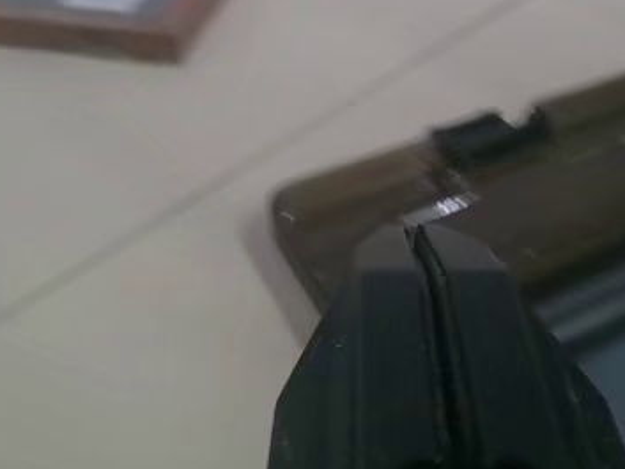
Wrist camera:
real distance the lid located at (578, 165) to pixel (484, 420):
23.6 centimetres
pixel (602, 367) depth:
19.6 centimetres
depth of the lid located at (578, 165):
27.3 centimetres
pixel (59, 76) camera range:
32.9 centimetres
